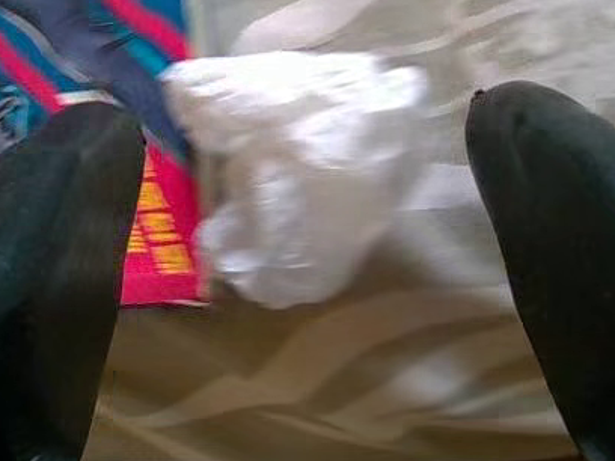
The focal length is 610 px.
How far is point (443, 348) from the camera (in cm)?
13.1
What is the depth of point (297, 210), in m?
0.118
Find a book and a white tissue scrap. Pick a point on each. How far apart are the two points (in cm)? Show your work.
Book: pixel (76, 21), depth ≈ 12.0 cm
White tissue scrap: pixel (317, 133), depth ≈ 11.8 cm
Gap in the image plane ≈ 5.3 cm
Depth gap = 12.0 - 11.8 = 0.2 cm
Straight-line distance = sqrt(gap in the image plane^2 + depth gap^2) = sqrt(5.3^2 + 0.2^2) = 5.3 cm
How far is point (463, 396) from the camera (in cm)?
13.7
